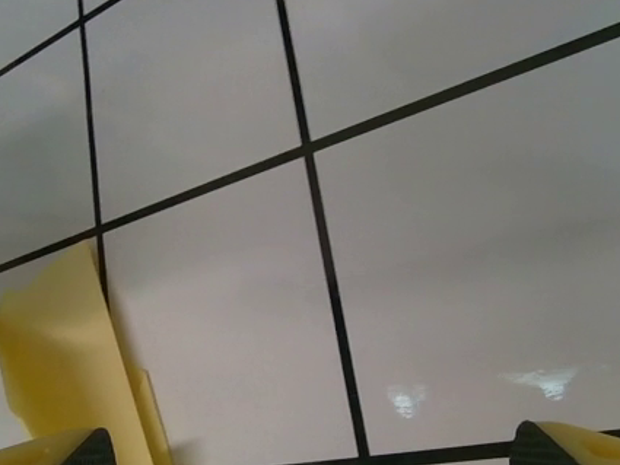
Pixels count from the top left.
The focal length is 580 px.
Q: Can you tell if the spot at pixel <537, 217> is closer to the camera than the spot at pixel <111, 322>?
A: Yep.
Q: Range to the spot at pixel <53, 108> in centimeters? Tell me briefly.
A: It's 26.2 cm away.
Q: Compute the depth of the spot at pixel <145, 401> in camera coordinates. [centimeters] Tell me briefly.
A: The camera is 21.0 cm from the spot at pixel <145, 401>.
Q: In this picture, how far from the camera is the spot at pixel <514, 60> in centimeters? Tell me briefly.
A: 16.4 cm from the camera.
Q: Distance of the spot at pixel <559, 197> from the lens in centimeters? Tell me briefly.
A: Estimated at 15.3 cm.
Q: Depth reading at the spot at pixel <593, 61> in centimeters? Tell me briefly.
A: The camera is 15.4 cm from the spot at pixel <593, 61>.
